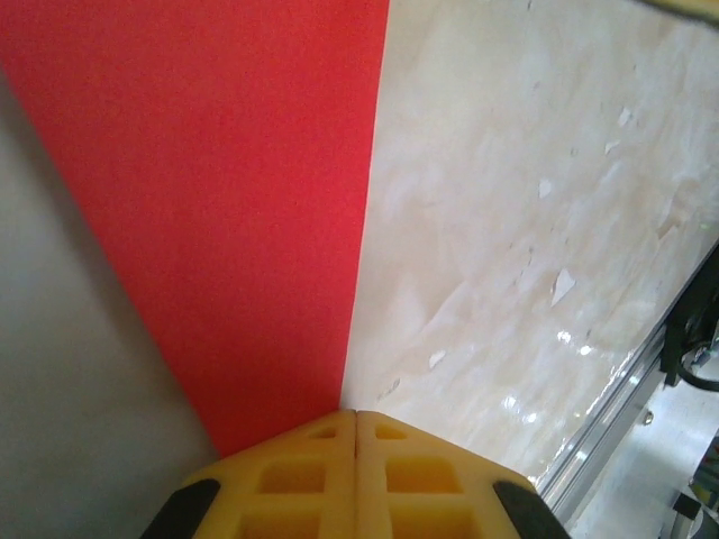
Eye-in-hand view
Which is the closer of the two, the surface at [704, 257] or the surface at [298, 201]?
the surface at [298, 201]
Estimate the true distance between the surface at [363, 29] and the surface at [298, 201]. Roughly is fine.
3 cm
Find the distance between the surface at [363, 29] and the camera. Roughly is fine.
7 cm
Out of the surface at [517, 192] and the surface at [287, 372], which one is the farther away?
the surface at [517, 192]
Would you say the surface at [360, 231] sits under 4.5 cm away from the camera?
no
